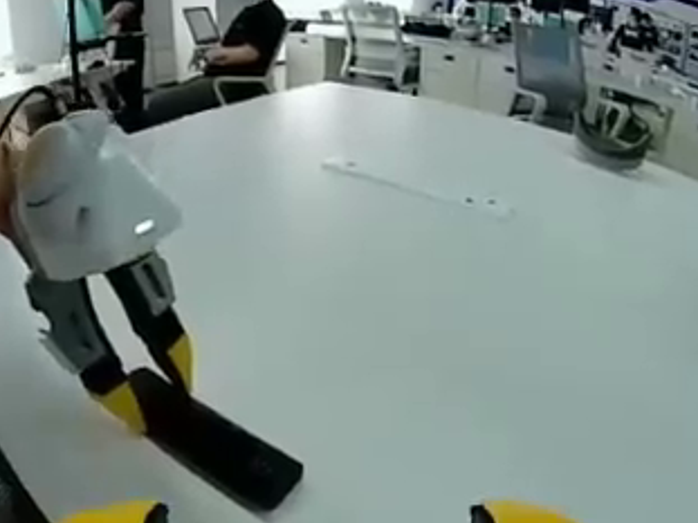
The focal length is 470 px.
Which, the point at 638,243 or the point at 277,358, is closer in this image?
the point at 277,358

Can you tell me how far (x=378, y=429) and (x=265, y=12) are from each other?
2.394 meters

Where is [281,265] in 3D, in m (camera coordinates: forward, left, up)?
(0.478, 0.068, -0.004)

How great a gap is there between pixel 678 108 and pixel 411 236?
2.371 meters

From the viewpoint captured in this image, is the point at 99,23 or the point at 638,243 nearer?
the point at 638,243

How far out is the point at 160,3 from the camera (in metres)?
3.723

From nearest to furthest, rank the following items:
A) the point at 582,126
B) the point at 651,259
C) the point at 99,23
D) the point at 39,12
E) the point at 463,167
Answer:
the point at 651,259, the point at 463,167, the point at 582,126, the point at 99,23, the point at 39,12

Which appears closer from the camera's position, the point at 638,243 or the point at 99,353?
the point at 99,353

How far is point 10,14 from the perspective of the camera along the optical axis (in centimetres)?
271.6

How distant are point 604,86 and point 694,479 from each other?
2564 mm

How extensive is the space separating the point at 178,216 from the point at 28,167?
0.080 m

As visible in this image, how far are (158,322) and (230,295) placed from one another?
142mm

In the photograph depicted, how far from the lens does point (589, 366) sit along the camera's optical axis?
0.363 m

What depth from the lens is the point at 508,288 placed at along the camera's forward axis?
1.504 feet

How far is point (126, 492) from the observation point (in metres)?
0.247

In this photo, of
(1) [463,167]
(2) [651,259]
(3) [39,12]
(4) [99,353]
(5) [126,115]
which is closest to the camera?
(4) [99,353]

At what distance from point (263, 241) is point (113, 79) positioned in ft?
6.997

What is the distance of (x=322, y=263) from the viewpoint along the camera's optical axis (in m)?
0.484

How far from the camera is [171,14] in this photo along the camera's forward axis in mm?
3826

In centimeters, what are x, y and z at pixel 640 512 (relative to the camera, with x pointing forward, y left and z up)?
(23.9, -19.9, -16.2)

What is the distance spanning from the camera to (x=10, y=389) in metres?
0.307

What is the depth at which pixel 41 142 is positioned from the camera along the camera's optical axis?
170 mm

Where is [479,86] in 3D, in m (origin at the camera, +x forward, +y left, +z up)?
(2.603, -0.776, 1.042)
